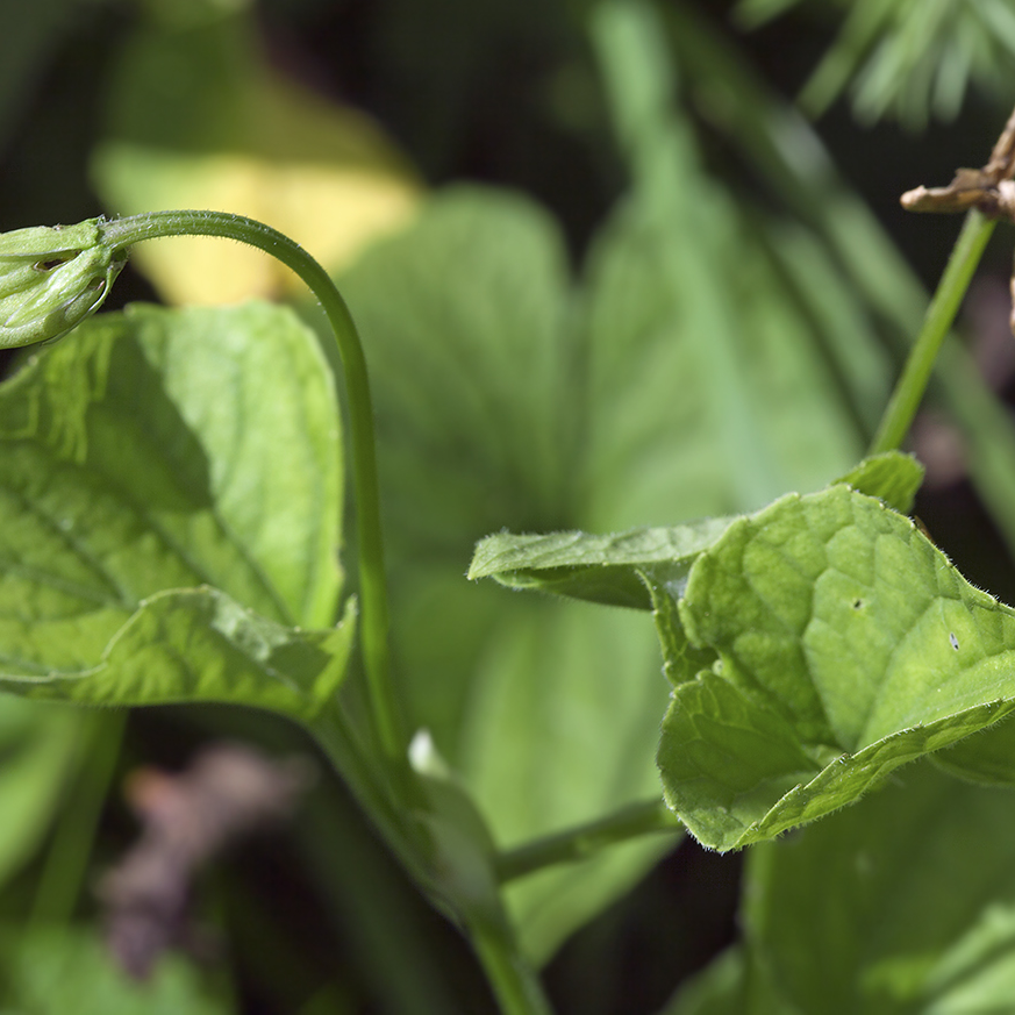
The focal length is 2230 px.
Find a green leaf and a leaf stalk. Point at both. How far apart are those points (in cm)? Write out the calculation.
Green leaf: pixel (92, 512), depth ≈ 13.1 cm
Leaf stalk: pixel (358, 434), depth ≈ 11.6 cm
Offset in the image plane ≈ 1.7 cm
Depth offset = 13.1 - 11.6 = 1.5 cm
Straight-line distance = √(offset in the image plane² + depth offset²) = √(1.7² + 1.5²) = 2.3 cm
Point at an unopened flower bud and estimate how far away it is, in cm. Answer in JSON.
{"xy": [13, 288], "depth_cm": 10.3}
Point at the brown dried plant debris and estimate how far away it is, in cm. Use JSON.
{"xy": [1003, 191], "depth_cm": 11.5}
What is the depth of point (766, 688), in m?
0.118
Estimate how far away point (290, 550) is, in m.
0.134
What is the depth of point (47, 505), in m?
0.131
